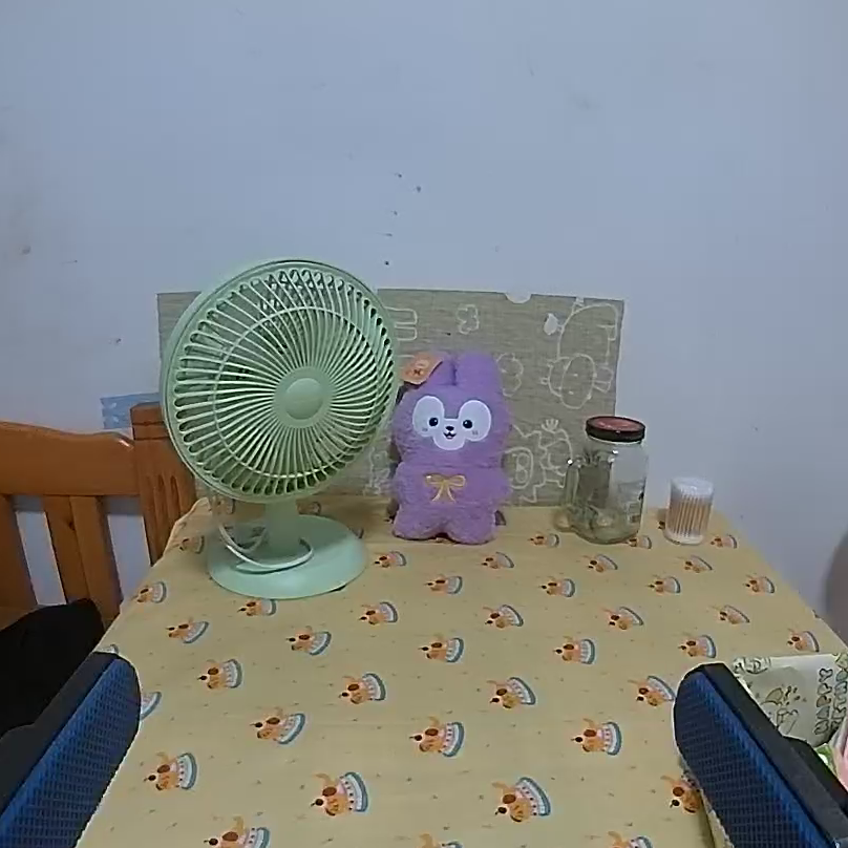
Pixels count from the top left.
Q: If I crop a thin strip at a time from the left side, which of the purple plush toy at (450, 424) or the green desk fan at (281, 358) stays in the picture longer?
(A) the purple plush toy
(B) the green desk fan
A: A
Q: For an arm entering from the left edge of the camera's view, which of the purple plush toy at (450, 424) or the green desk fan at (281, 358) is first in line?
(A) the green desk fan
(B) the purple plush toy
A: A
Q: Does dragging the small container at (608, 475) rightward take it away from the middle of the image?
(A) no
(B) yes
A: B
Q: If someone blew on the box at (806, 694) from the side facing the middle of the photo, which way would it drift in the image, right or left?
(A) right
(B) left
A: A
